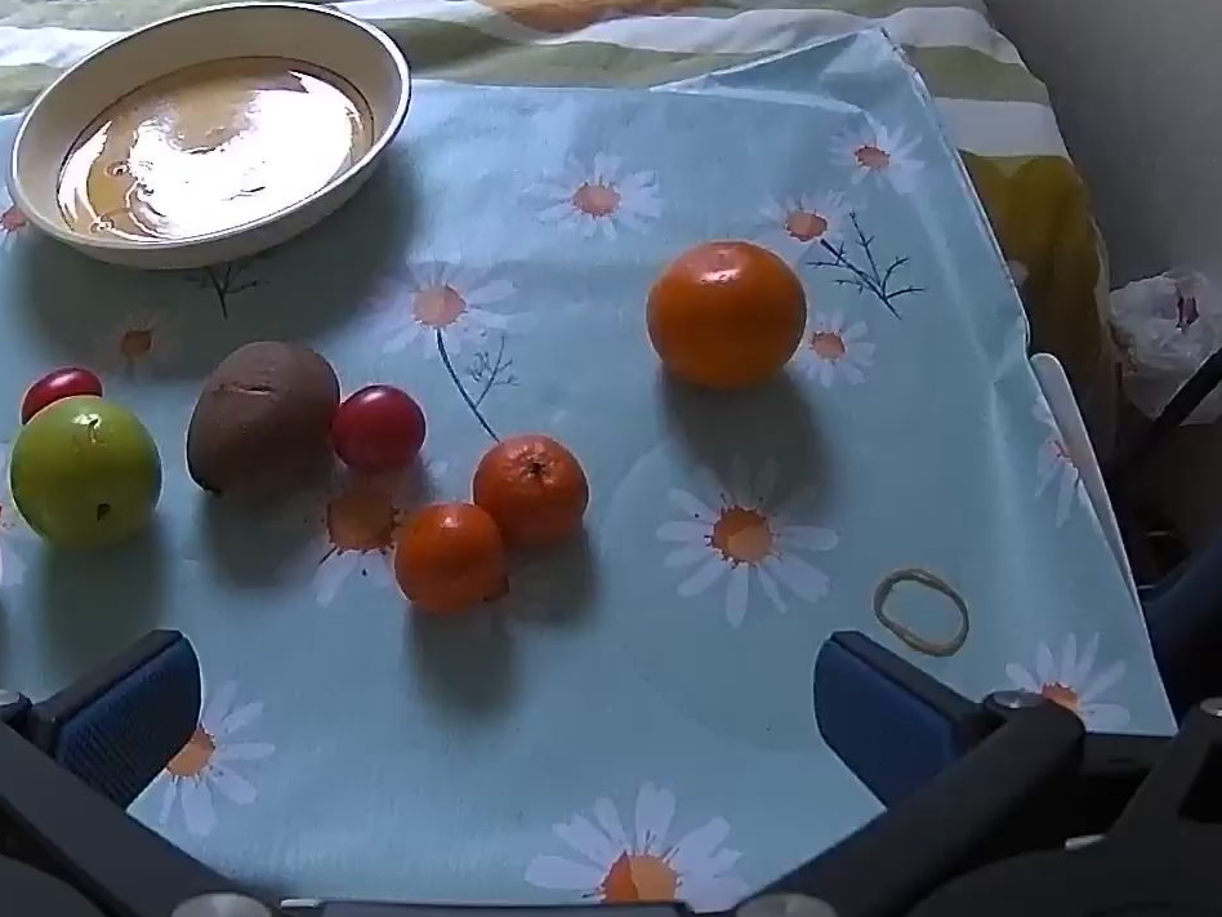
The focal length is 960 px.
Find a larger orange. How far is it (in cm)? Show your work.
Location: (726, 312)
Endpoints: (646, 315), (806, 315)
Apparent size = 806 - 646 = 160 px
Real size ≈ 6.0 cm
Depth = focal length × real size / apparent size = 960 × 6.0 / 160 = 36.0 cm
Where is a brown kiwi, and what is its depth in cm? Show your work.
Location: (262, 417)
Endpoints: (248, 496), (277, 342)
Apparent size = √((277 - 248)² + (496 - 342)²) = 157 px
Real size ≈ 5.7 cm
Depth = focal length × real size / apparent size = 960 × 5.7 / 157 = 34.9 cm
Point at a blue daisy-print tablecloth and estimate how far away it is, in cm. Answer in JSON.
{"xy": [489, 756], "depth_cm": 28.6}
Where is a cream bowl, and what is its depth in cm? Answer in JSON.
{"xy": [387, 65], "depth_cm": 45.5}
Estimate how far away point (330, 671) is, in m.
0.303
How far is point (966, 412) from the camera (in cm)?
36.3
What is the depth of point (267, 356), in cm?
33.9
